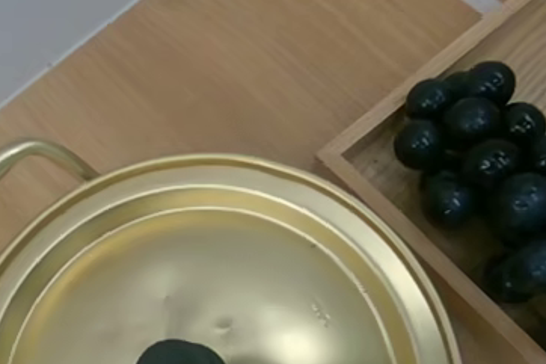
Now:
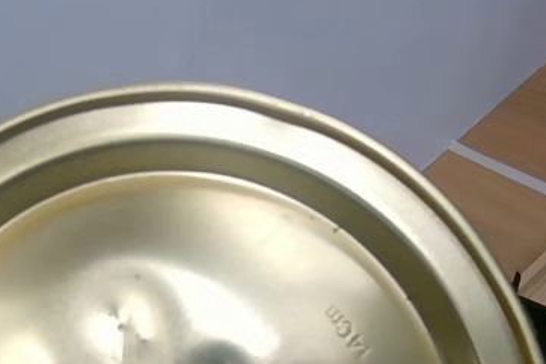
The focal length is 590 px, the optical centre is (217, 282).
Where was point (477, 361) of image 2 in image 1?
moved
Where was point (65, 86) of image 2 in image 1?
out of view
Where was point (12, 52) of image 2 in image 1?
out of view
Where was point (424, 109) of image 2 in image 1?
out of view
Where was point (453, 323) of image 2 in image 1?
moved
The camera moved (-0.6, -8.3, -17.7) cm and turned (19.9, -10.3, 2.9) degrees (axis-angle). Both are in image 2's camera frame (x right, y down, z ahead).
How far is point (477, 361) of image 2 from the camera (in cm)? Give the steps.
In image 1: it moved, so can't triangulate
Depth ≈ 13.0 cm
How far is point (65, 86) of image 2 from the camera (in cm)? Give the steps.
In image 1: out of view, so can't triangulate
Depth ≈ 31.5 cm
